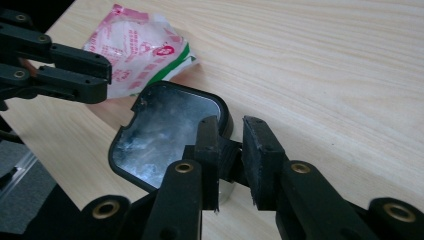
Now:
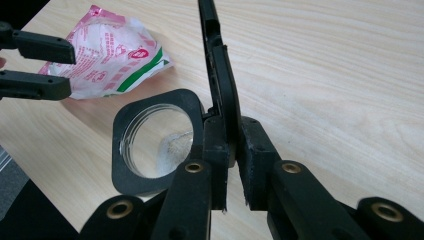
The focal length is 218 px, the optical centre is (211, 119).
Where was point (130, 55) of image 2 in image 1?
[155, 52]
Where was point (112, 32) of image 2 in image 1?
[136, 29]
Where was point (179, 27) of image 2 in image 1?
[204, 23]
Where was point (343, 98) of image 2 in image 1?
[396, 94]
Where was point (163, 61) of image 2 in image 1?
[190, 57]
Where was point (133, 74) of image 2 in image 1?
[160, 72]
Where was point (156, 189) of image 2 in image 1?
hidden
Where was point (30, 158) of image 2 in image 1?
[55, 160]
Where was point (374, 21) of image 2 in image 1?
out of view
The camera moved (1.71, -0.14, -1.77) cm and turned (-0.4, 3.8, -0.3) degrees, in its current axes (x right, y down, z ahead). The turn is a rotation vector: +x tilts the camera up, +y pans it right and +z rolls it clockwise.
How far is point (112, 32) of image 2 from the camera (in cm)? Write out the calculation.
In image 1: (136, 29)
Lens distortion: small
Corrected for the turn = (136, 29) rotated by (0.4, -3.8, 0.3) degrees = (120, 24)
Shift in x = 120 − 112 = 8 px, too small to triangulate
Depth by eye ≈ 26.5 cm
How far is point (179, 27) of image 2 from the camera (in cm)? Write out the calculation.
In image 1: (204, 23)
Lens distortion: small
Corrected for the turn = (204, 23) rotated by (0.4, -3.8, 0.3) degrees = (190, 21)
Shift in x = 190 − 179 = 11 px
Pixels from centre = 190 − 211 = -21 px
Depth = (focal length × move right − pixels from centre × move ahead) ÷ shift = (218 × 1.71 − (-21) × (-1.77)) ÷ 11 = (372.78 − 37.17) ÷ 11 = 335.61 ÷ 11 = 30.5 cm
